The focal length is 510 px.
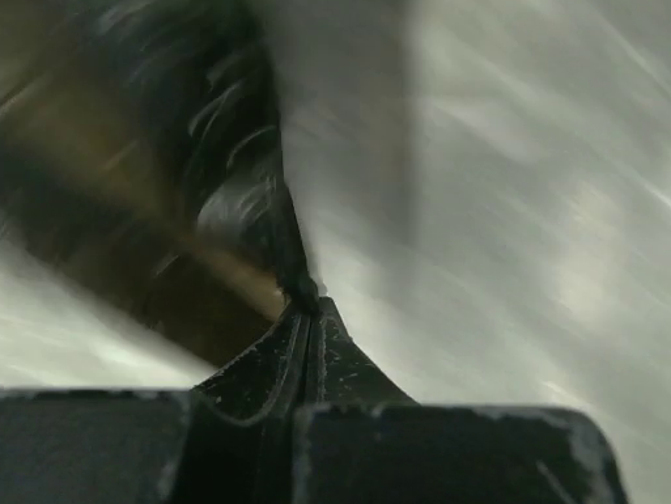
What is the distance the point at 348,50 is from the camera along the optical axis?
0.629 feet

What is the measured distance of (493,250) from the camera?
0.633ft

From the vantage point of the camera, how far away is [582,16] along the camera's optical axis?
0.169m

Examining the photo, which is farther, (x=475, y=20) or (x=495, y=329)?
(x=495, y=329)

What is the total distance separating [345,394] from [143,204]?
0.110 metres

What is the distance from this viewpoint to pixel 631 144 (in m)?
0.173

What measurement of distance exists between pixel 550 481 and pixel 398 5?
184mm

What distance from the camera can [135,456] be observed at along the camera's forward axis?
1.26 inches

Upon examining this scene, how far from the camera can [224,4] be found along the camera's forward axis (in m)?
0.188

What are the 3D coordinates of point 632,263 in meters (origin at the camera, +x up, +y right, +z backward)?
(-0.004, 0.106, -0.181)

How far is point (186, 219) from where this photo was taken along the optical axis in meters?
0.166

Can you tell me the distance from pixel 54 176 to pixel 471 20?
5.83 inches

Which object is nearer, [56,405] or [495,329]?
[56,405]

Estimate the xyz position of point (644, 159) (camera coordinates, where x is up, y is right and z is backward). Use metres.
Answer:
(0.032, 0.106, -0.173)

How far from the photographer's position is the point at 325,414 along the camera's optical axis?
0.112ft

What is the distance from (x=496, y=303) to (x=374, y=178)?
67mm

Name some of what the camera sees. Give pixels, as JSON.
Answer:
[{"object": "glossy film", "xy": [234, 166]}]

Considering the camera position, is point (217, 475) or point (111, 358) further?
point (111, 358)
